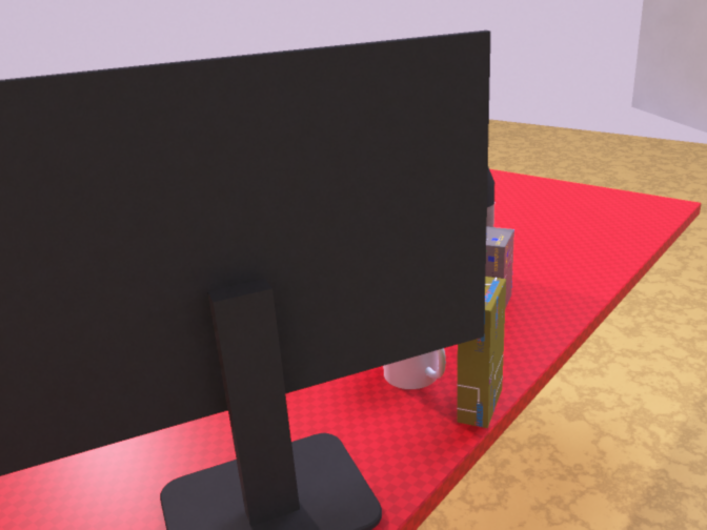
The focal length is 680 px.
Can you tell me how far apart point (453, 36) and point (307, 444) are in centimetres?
50.6

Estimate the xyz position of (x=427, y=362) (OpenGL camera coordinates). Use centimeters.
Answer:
(10.3, -13.5, -93.5)

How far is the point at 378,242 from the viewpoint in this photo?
685 mm

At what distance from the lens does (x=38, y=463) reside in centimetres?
63.4

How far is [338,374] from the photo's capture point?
0.727 meters

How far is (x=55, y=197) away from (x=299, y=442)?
435 mm

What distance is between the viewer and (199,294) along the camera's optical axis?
632 millimetres

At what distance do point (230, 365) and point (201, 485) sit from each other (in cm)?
22.3

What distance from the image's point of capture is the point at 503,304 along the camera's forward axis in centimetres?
86.1

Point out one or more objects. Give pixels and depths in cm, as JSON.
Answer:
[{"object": "box", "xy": [483, 361], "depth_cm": 81.9}, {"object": "monitor", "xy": [176, 250], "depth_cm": 60.8}]

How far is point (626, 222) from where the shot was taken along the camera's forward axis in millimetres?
1450

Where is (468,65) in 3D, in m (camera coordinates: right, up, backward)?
(0.111, 0.192, -0.650)

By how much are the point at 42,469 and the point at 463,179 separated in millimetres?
619

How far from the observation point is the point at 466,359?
82.7cm

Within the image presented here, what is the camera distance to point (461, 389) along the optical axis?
2.785ft

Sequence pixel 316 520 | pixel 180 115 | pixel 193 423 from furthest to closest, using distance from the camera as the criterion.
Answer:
pixel 193 423 > pixel 316 520 > pixel 180 115

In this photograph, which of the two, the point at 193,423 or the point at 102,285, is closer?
the point at 102,285

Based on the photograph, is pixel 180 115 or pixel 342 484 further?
pixel 342 484
